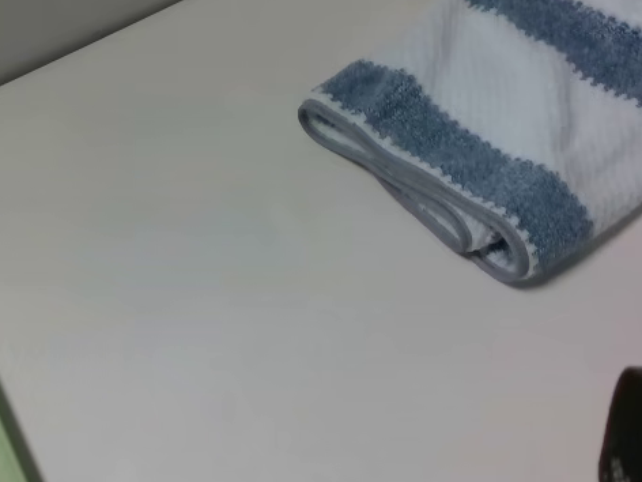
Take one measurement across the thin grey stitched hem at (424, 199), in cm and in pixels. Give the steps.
Actual span: about 17.0 cm
Opposite edges: (300, 117), (529, 268)
Apparent span = sqrt((529 - 300)^2 + (268 - 117)^2) = 274 px
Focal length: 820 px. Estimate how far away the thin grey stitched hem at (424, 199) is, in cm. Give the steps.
Distance = focal length * actual span / apparent span = 820 * 17.0 / 274 = 50.9 cm
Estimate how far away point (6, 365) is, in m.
0.48
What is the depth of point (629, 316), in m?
0.47
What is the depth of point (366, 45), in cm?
59.7
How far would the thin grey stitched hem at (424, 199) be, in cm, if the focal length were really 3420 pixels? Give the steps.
Distance = focal length * actual span / apparent span = 3420 * 17.0 / 274 = 212.2 cm
